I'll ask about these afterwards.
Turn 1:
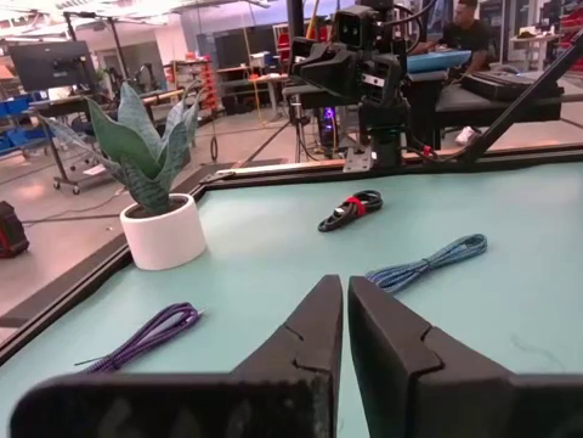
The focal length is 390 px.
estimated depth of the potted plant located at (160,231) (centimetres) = 52.4
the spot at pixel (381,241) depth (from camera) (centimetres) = 52.0
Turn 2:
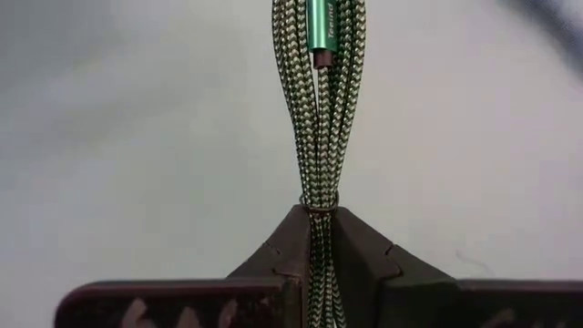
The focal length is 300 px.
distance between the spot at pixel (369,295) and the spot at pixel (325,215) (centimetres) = 3.5
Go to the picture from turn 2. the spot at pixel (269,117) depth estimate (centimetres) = 20.5
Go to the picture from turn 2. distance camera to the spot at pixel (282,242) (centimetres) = 7.4
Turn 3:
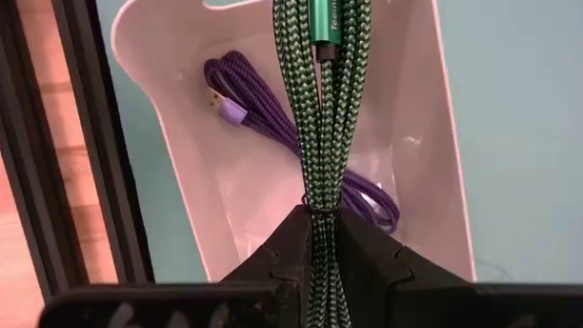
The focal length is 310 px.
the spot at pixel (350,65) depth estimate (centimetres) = 9.1
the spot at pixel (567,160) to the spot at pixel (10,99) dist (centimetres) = 38.7
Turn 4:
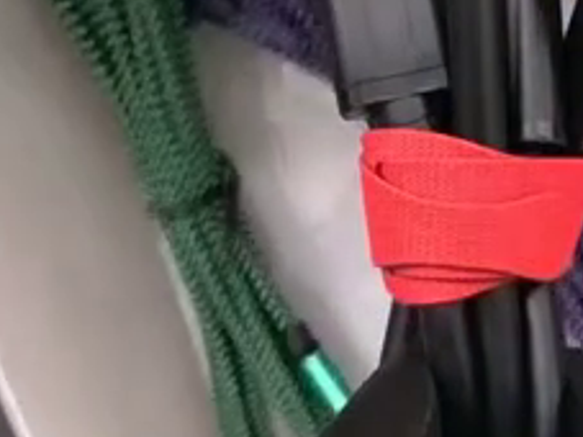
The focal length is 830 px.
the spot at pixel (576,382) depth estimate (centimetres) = 8.7
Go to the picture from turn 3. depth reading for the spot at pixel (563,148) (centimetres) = 22.3
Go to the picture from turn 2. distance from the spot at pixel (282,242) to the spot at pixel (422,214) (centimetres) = 21.3
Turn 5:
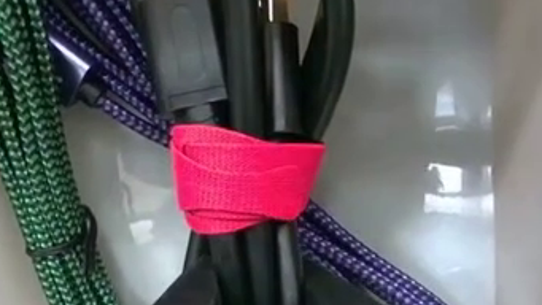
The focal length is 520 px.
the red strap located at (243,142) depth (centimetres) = 8.7
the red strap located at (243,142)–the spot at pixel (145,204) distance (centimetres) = 6.3
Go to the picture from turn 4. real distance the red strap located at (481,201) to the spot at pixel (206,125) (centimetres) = 10.1
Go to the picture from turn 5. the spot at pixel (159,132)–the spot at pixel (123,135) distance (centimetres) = 1.8
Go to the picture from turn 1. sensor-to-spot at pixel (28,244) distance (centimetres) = 280.4
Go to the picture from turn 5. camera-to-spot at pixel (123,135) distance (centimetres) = 13.7
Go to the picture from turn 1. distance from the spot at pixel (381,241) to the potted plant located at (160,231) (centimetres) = 29.2
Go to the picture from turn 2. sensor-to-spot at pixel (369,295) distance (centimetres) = 6.1
